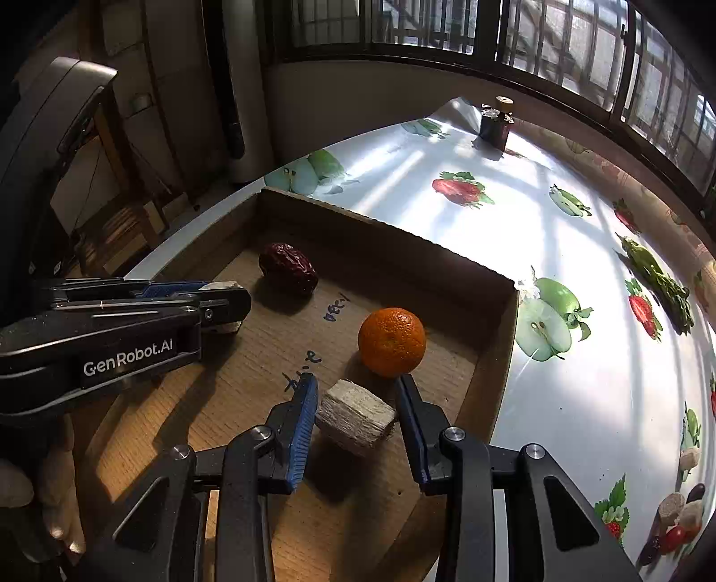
Distance (the surface at (364, 111), the surface at (311, 125)): 0.418 m.
Distance (the surface at (187, 194), the surface at (224, 422)): 1.965 m.
shallower of the surface at (224, 422) and the surface at (311, 125): The surface at (224, 422).
camera range to the surface at (187, 194): 1.532 m.
depth order the surface at (277, 139) vs the surface at (407, 434) - farther: The surface at (277, 139).
the surface at (364, 111) distance from lens: 1.149 m.
estimated depth of the surface at (398, 543): 0.094 m.
